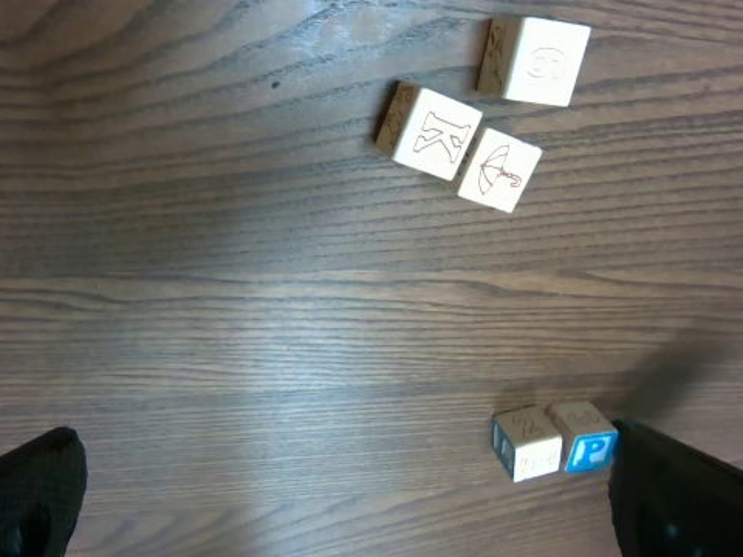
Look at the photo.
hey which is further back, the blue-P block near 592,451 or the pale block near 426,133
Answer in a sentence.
Ranking the blue-P block near 592,451 and the pale block near 426,133 by depth, the farther comes out as the blue-P block.
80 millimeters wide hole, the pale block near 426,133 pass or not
Yes
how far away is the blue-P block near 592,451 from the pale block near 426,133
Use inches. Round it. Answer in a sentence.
The actual distance between the pale block near 426,133 and the blue-P block near 592,451 is close to 9 inches.
